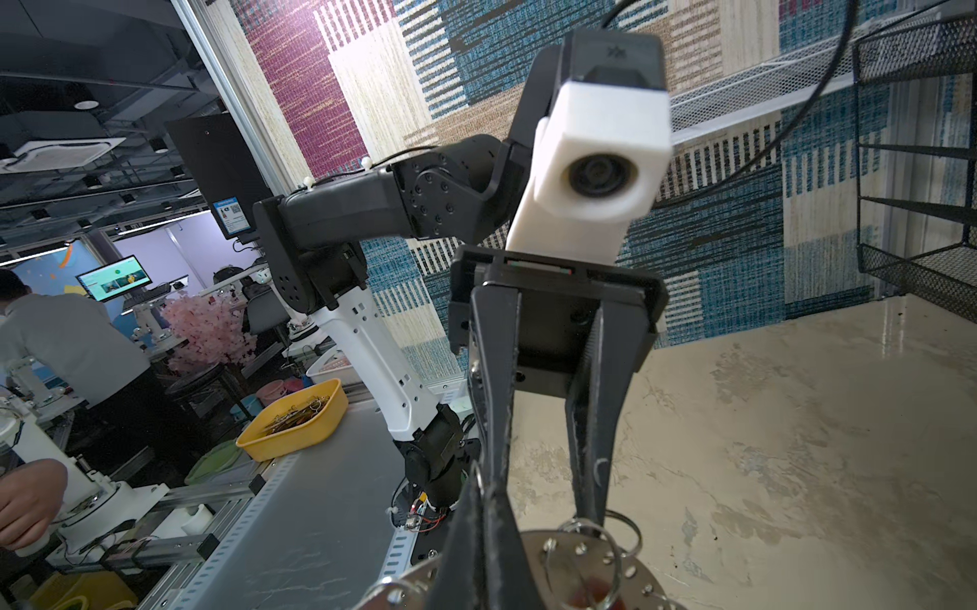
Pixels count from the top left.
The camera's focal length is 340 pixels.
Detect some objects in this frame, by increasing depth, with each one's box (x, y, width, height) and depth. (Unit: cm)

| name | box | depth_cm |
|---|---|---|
| black panel | [165, 113, 108, 129] | 72.8 |
| yellow plastic basket | [236, 379, 112, 83] | 78.4 |

